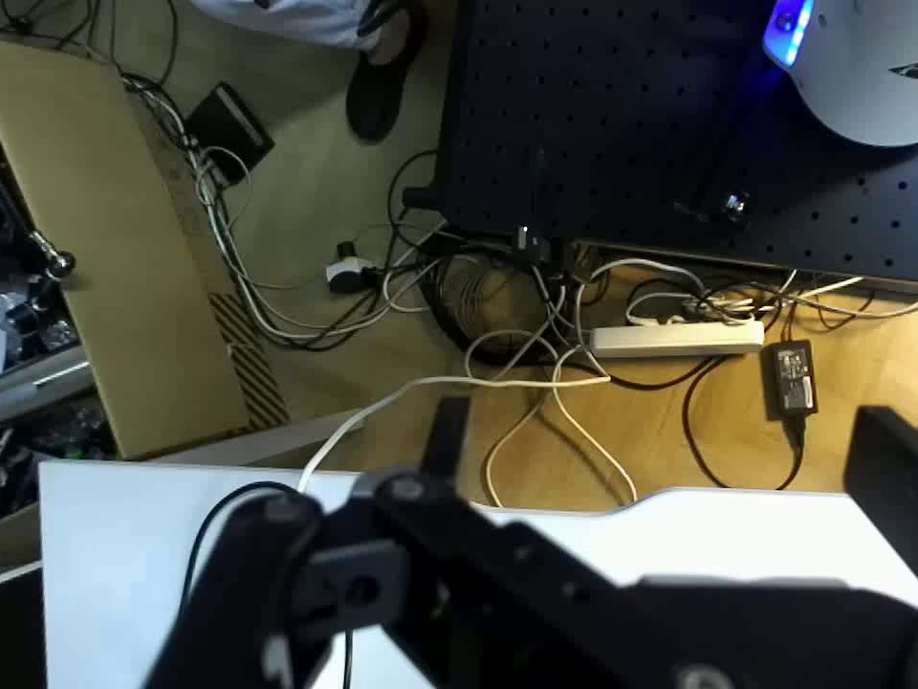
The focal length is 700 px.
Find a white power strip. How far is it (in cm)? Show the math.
Position in the image: (684, 338)
Edge pixels: (590, 343), (763, 337)
Size in pixels = √((763 - 590)² + (343 - 337)²) = 173 px
True size ≈ 30.8 cm
Depth = focal length · true size / size in pixels = 700 · 30.8 / 173 = 124.6 cm
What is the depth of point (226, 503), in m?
0.761
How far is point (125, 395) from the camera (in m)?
1.111
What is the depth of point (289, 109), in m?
1.512
